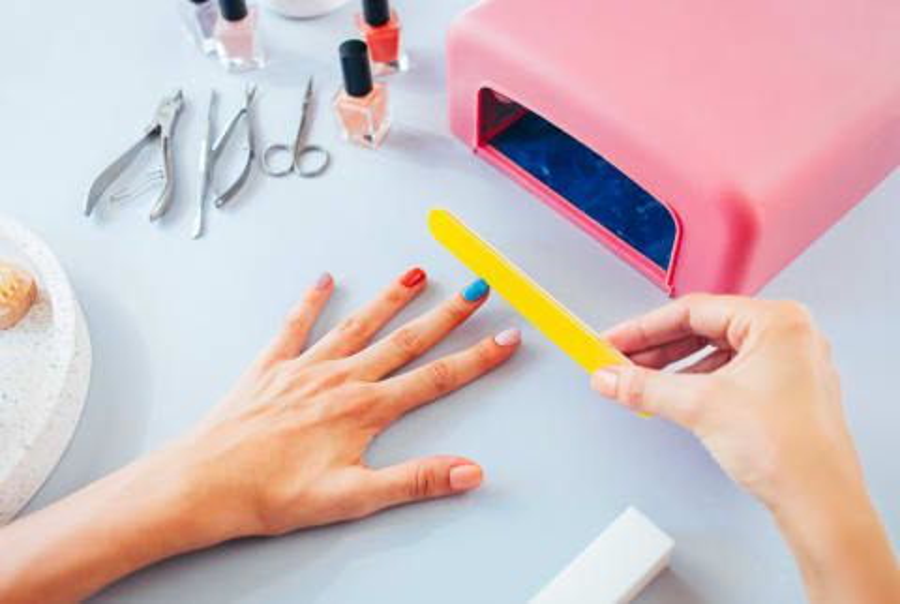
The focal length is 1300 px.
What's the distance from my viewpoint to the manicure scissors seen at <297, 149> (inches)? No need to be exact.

37 in

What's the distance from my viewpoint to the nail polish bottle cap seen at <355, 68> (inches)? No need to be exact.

35 in

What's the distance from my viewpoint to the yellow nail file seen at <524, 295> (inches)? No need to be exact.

31 in

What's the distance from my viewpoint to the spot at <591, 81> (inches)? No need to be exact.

32 in

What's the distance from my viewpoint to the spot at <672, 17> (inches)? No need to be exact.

33 in

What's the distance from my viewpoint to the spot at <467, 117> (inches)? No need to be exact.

36 in

